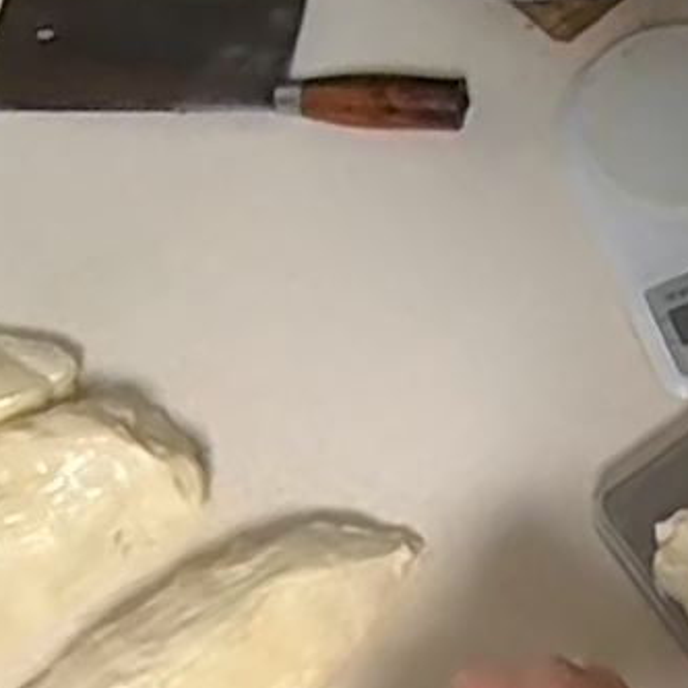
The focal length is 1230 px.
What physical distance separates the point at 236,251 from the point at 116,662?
0.230m

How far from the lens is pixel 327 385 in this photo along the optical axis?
2.133ft

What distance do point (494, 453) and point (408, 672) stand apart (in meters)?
0.110

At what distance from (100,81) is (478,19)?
0.735 feet

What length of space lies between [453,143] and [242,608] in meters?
0.280

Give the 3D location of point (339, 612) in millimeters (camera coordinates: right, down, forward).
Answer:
(0, 119, 568)

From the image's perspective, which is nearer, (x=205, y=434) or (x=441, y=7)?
(x=205, y=434)

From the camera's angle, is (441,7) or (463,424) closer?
(463,424)

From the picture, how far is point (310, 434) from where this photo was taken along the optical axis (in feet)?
2.093

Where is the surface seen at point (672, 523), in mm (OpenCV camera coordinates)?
(143, 79, 531)

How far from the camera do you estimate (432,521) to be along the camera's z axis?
604 millimetres

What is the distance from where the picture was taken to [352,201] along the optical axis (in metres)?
0.689

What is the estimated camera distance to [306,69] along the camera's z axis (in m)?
0.721

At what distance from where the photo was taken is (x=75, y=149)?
2.370 feet

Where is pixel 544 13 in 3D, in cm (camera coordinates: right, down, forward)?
(11.6, -19.4, 69.9)

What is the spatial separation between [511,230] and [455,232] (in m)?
0.031

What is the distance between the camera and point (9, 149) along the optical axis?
2.394 ft

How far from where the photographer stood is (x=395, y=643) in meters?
0.583

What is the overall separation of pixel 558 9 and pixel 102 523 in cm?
37.3

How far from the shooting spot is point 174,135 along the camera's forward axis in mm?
715
